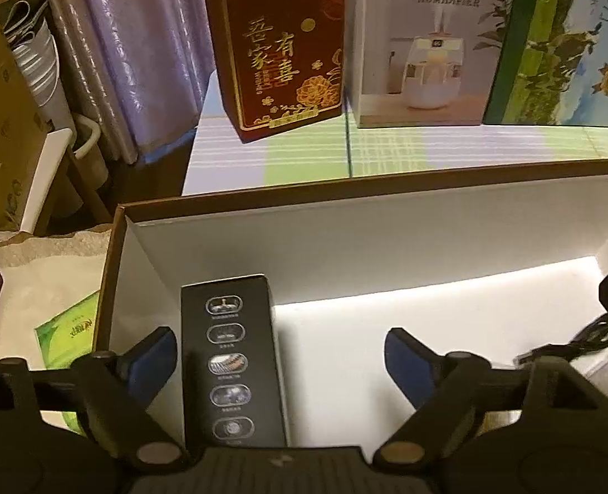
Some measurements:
The spot at pixel (158,40) lies at roughly 46.1 inches from the camera.
The estimated depth of the black product box seen at (231,358) from the camera is 7.1 inches.
Looking through the camera, the dark red box seen at (285,46) is about 12.3 inches away.
